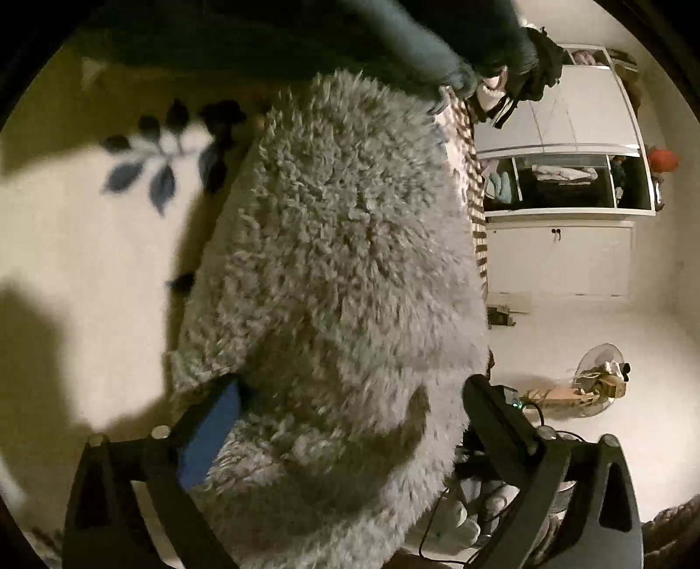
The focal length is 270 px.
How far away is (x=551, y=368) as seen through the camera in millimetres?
2233

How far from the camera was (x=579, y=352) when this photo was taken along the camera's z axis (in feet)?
6.651

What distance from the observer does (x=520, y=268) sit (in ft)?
7.974

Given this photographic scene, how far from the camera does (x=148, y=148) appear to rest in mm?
79

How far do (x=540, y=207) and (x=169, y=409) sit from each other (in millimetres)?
2549

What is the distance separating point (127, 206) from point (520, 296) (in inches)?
119.63

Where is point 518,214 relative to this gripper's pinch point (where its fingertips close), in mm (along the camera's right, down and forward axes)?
(1483, -782, 1848)

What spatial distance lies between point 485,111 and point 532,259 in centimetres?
168.6

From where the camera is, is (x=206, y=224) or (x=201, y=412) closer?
(x=201, y=412)

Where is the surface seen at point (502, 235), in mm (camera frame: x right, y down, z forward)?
(1602, -675, 2478)

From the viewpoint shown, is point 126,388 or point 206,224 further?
point 206,224

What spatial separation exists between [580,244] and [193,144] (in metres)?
3.019

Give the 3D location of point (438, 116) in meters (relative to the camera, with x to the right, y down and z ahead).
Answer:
(0.125, -0.262, 0.309)

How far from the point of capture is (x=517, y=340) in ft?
8.186

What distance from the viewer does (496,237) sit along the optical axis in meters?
2.529

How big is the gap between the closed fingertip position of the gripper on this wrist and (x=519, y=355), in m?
3.021

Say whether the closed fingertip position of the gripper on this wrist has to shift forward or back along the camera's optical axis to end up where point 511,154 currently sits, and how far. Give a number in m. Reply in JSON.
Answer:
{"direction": "forward", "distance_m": 1.609}

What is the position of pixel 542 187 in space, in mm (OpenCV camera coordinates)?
(1609, -941, 1706)

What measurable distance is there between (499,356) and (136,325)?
3.133 m

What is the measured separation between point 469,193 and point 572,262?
258.3cm

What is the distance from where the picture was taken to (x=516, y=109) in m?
1.495

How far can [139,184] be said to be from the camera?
8.0cm

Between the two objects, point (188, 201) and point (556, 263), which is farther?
point (556, 263)

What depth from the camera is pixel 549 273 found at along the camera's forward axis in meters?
2.221

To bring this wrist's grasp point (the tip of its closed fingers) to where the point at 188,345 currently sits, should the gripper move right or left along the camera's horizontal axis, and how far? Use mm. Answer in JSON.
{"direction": "left", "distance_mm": 65}
